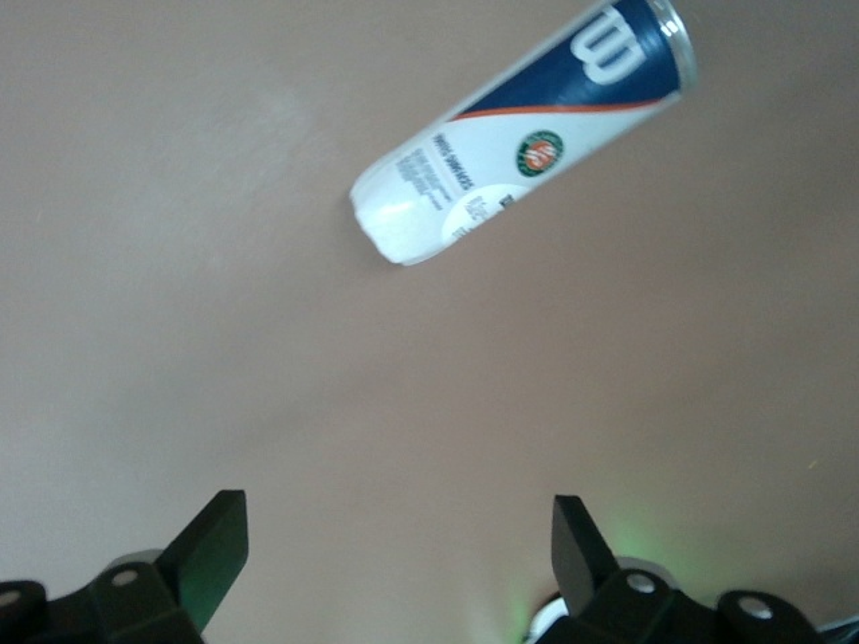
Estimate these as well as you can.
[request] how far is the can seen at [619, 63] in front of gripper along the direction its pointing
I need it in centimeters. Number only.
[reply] 13.9
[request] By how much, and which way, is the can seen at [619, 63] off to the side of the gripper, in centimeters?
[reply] 11.3 to the right
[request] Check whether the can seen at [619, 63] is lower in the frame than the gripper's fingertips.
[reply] no
